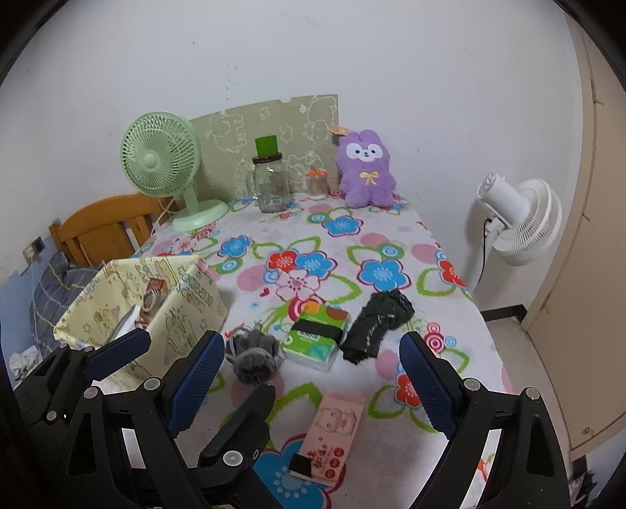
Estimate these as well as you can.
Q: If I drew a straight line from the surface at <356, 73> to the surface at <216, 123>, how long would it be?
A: The straight-line distance between the surface at <356, 73> and the surface at <216, 123> is 418mm.
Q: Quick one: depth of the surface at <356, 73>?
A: In this image, the depth of the surface at <356, 73> is roughly 480mm.
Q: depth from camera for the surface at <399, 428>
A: The distance from the camera to the surface at <399, 428> comes out to 176mm.
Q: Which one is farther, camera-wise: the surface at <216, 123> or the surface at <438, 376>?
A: Given the surface at <216, 123> and the surface at <438, 376>, the farther one from the lens is the surface at <216, 123>.
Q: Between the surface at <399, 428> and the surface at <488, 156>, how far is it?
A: Going straight from the surface at <488, 156> to the surface at <399, 428> covers 815mm.
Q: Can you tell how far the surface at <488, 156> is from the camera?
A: The surface at <488, 156> has a depth from the camera of 566mm.
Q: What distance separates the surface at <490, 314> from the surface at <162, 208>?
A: The straight-line distance between the surface at <490, 314> and the surface at <162, 208> is 1574mm.
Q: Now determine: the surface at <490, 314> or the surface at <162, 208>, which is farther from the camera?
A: Measured from the camera, the farther of the surface at <490, 314> and the surface at <162, 208> is the surface at <490, 314>.
